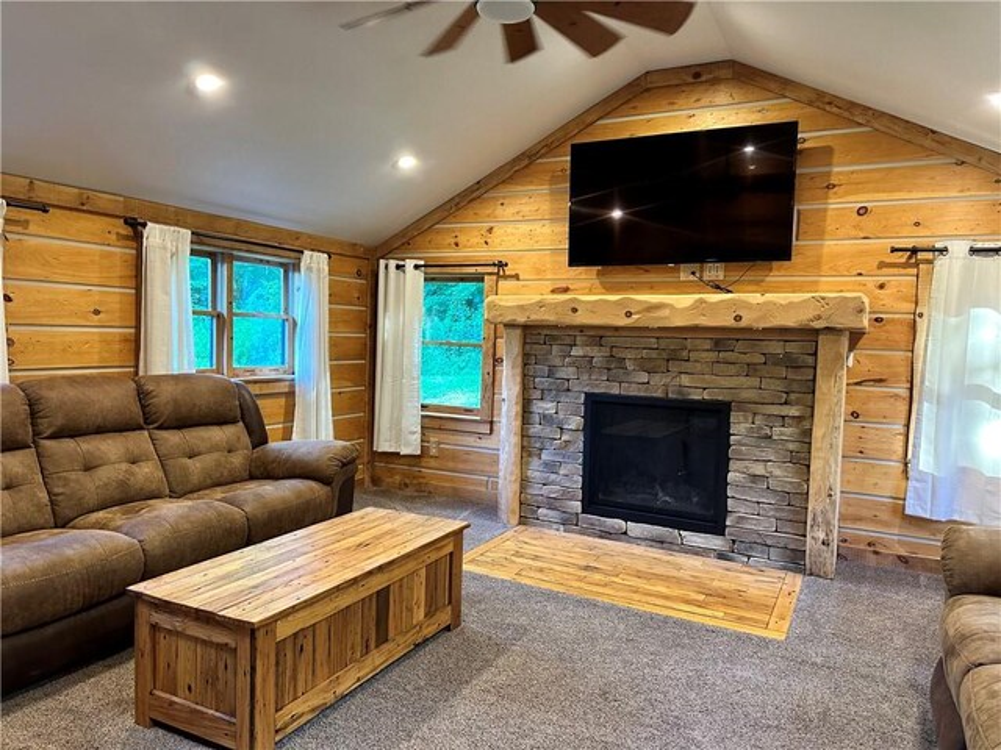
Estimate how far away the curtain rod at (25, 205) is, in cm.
340.8
